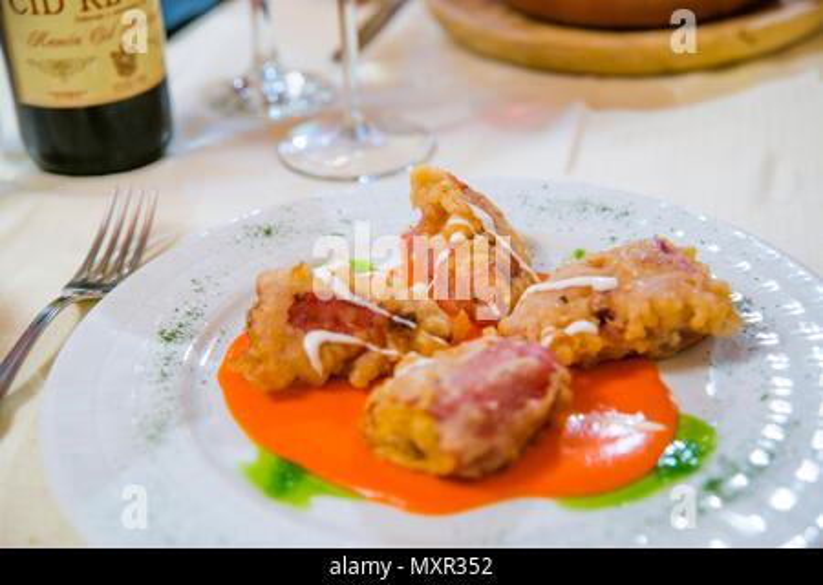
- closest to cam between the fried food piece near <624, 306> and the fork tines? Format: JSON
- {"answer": "fried food piece"}
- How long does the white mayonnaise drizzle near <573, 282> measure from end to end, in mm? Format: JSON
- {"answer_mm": 34}
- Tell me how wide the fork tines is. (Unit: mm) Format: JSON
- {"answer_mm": 21}
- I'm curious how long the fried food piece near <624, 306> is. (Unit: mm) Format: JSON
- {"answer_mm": 83}
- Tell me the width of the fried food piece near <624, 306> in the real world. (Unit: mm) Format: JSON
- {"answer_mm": 39}
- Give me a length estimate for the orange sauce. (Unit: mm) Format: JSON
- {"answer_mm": 141}
